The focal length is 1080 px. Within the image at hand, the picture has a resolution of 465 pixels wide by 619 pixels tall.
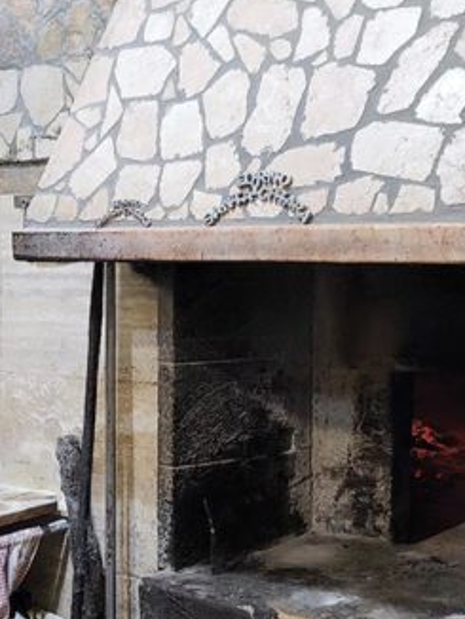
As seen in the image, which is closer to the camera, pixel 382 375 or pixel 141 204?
pixel 141 204

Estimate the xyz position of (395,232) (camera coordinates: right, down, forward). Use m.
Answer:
(0.44, -0.21, 2.99)

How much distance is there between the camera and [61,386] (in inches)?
184

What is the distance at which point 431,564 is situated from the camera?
4.44m

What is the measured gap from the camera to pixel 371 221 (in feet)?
10.3

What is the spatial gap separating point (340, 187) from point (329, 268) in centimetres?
155

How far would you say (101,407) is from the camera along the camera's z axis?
4.50 m

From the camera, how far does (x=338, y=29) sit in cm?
351

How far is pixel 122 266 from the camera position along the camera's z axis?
4.37m

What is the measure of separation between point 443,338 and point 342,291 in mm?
473

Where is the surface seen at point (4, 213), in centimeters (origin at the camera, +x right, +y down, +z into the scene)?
(-104, -44, 487)

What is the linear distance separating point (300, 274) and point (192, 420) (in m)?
0.87

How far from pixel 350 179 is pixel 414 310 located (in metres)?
1.57

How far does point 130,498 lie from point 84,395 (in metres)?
0.46

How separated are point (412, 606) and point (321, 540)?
0.91m

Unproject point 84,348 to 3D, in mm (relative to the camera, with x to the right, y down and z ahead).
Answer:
(-635, 167, 4596)

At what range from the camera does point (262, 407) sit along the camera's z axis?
4.68 meters

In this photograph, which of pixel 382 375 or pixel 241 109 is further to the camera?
pixel 382 375

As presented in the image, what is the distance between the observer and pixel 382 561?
4.49 metres

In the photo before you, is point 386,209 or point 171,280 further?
point 171,280

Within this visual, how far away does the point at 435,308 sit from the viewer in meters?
4.70
